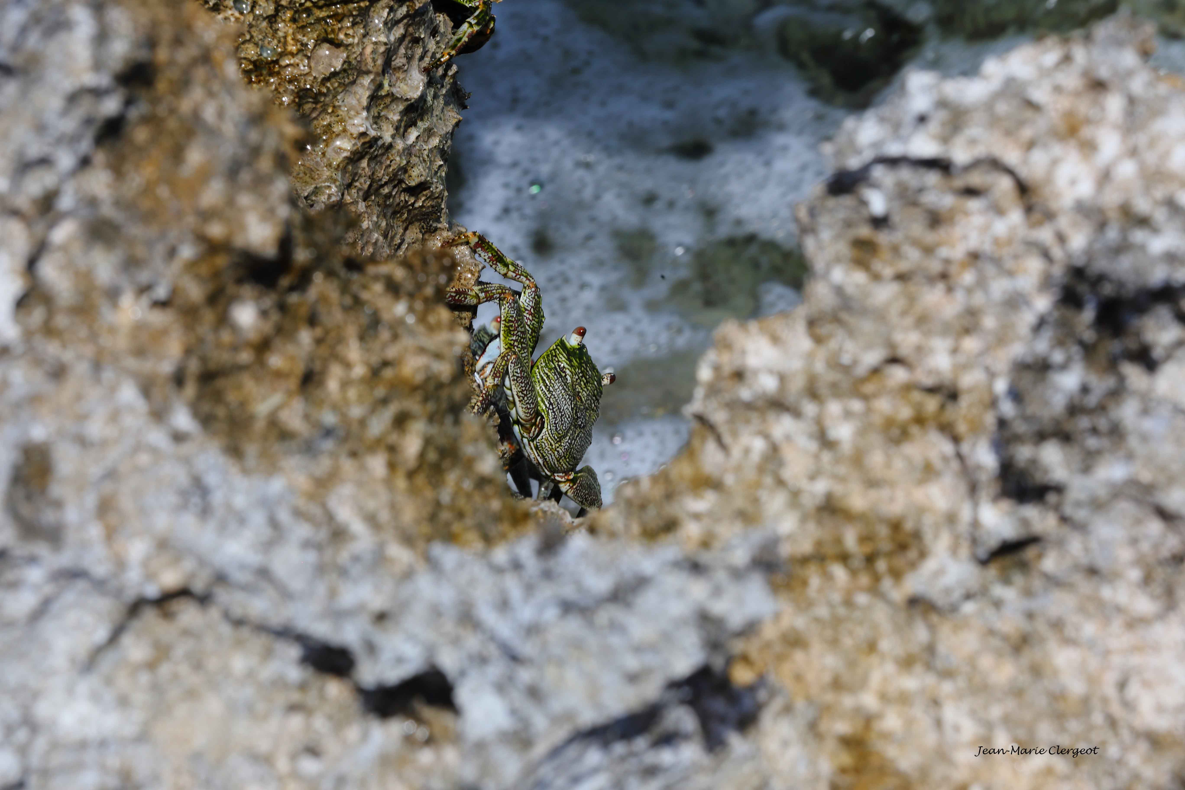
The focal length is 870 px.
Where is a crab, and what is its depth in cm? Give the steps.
Pixel: (533, 385)
Opposite edges: (476, 233), (583, 508)
Size in pixels = sqrt((583 - 476)^2 + (508 - 233)^2) = 295 px
Real size ≈ 9.5 cm
Distance from the camera = focal length * real size / size in pixels = 870 * 9.5 / 295 = 28.0 cm
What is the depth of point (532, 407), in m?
0.275
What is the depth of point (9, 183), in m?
0.138
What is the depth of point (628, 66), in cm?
39.9
